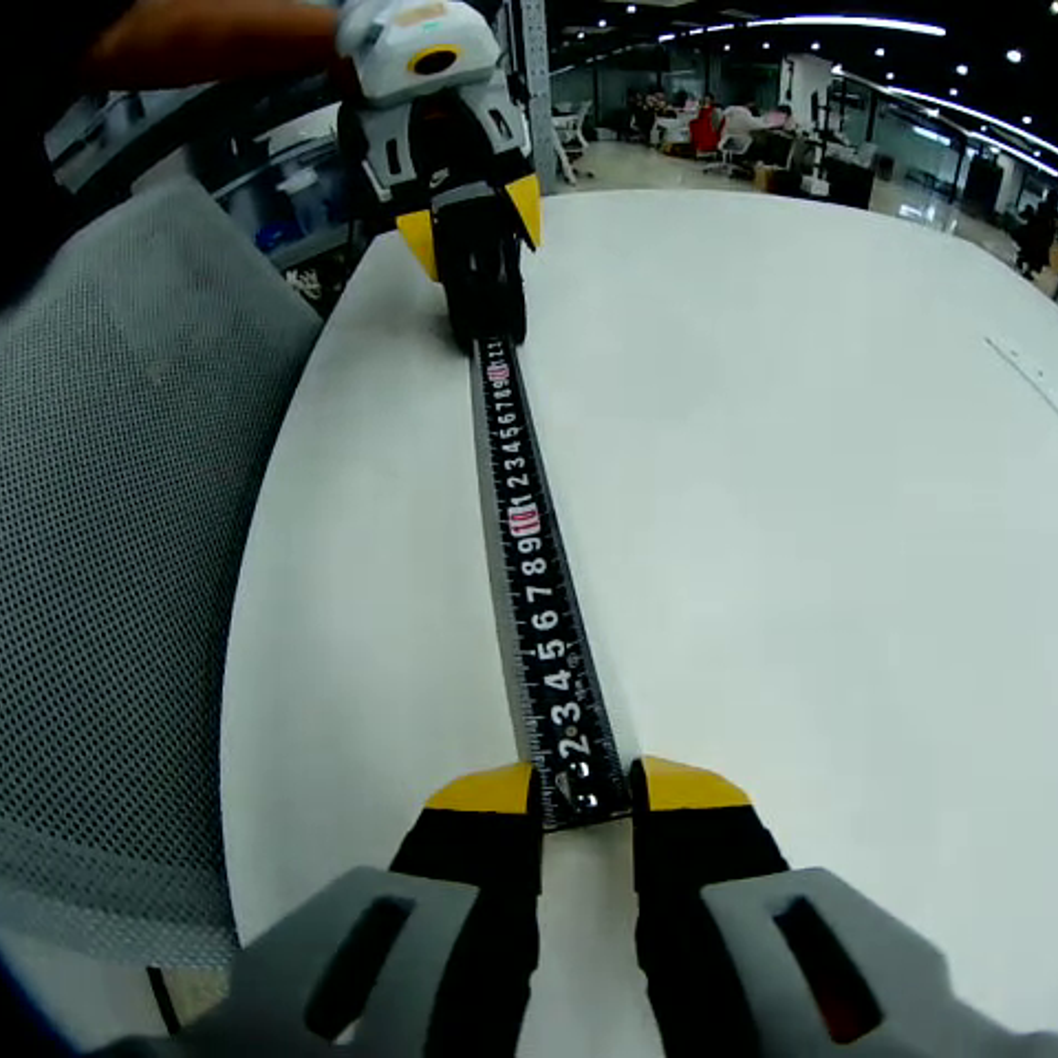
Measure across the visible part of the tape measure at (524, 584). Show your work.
Real size ≈ 2.5 cm
Edges: (494, 592), (567, 573)
Apparent size = √((567 − 494)² + (592 − 573)²) = 75 px
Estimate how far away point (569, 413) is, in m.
0.217
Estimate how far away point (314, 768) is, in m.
0.125
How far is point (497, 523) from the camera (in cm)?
16.8
